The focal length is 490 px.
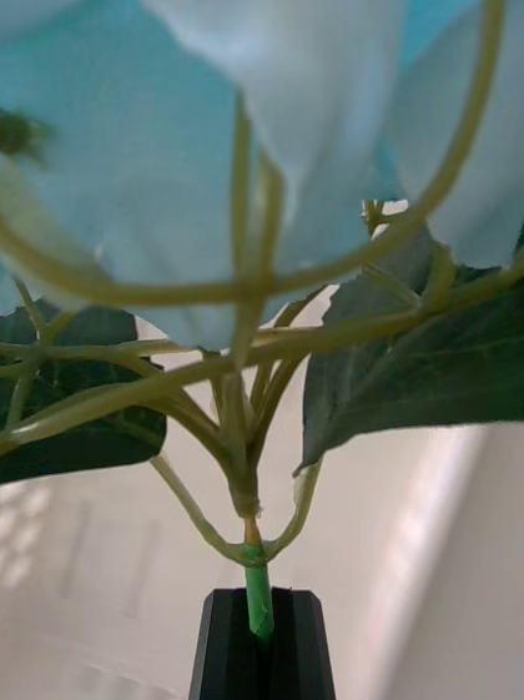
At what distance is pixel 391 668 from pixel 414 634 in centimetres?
3.1

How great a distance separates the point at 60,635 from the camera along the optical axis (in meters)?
0.331

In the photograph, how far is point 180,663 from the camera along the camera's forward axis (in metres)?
0.340

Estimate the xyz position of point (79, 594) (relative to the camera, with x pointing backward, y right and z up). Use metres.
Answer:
(-0.336, -0.127, -0.171)

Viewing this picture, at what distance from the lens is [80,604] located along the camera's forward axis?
1.102ft

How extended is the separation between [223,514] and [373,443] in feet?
0.370

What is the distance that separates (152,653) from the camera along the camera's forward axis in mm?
340

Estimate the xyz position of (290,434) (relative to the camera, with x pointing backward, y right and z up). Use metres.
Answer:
(-0.327, 0.019, -0.057)

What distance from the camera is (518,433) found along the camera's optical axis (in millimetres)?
337

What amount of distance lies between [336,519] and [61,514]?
18.6cm

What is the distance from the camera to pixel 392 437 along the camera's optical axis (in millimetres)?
329

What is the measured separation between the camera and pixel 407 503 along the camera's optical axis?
13.18 inches

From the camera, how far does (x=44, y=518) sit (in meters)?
0.322

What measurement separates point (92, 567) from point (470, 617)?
0.273 m

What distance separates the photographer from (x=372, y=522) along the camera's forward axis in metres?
0.335

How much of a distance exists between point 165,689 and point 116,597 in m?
0.072

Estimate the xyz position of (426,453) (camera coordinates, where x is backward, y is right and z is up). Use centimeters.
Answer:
(-33.2, 11.2, -7.1)

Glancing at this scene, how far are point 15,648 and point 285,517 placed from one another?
197 mm
